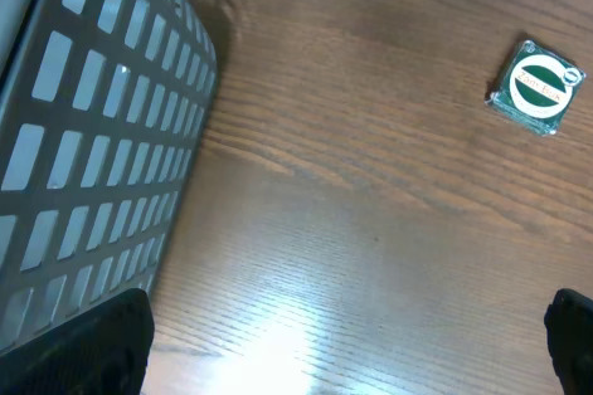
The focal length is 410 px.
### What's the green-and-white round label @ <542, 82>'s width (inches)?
approximately 2.2 inches

